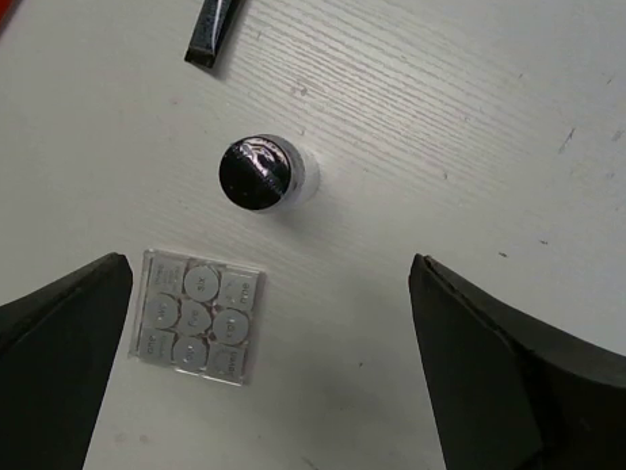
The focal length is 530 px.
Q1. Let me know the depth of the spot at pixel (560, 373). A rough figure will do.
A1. 7cm

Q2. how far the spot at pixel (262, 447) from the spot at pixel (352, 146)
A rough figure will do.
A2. 18cm

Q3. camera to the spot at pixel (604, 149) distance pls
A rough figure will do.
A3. 28cm

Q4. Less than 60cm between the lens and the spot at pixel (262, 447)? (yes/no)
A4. yes

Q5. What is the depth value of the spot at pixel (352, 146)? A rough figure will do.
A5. 29cm

